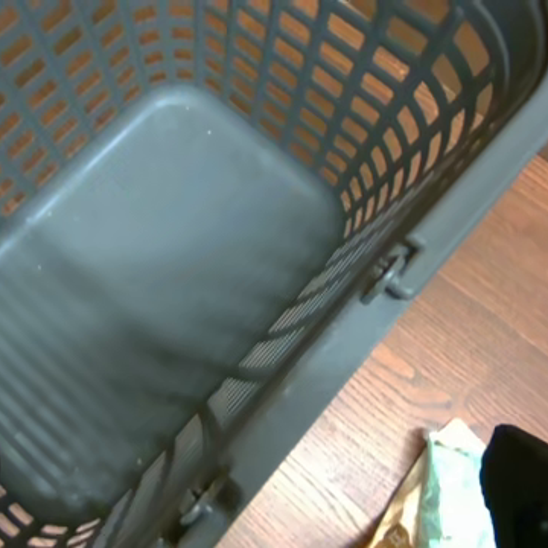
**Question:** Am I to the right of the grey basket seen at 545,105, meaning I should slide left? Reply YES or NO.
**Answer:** NO

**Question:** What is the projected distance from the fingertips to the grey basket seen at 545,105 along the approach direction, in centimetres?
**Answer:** 10.2 cm ahead.

